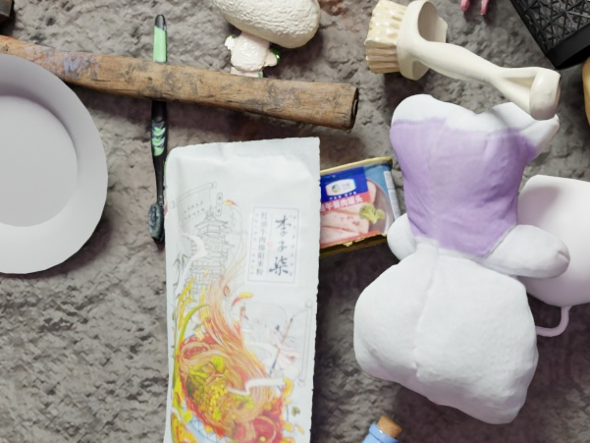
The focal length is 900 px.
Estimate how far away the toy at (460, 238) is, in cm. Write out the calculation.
Edges: (506, 102), (446, 406)
Physical size across the line of sight ≈ 20.2 cm
Apparent size = sqrt((506 - 446)^2 + (406 - 102)^2) = 310 px
Depth = focal length * physical size / apparent size = 900 * 20.2 / 310 = 58.6 cm
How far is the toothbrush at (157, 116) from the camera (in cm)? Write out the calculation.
Edges: (160, 14), (157, 244)
Physical size across the line of sight ≈ 18.2 cm
Apparent size = sqrt((160 - 157)^2 + (244 - 14)^2) = 230 px
Depth = focal length * physical size / apparent size = 900 * 18.2 / 230 = 71.2 cm
